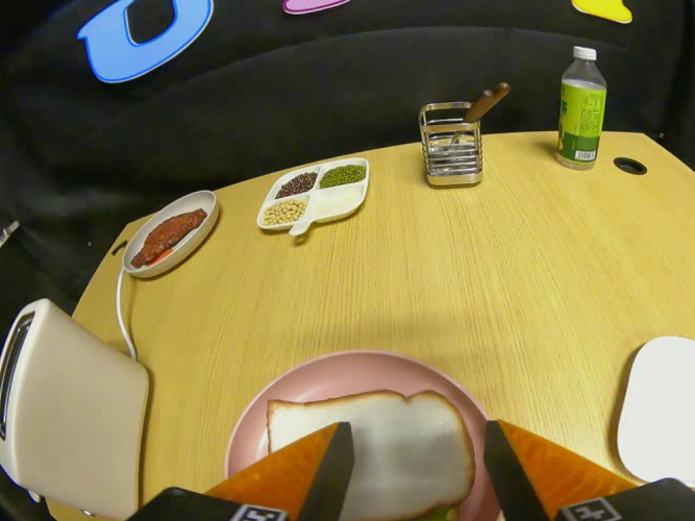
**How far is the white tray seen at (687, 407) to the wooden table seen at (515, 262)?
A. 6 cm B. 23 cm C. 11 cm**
B

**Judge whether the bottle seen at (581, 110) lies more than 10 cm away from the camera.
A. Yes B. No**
A

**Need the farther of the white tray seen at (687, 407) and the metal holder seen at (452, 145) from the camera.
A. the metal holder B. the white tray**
A

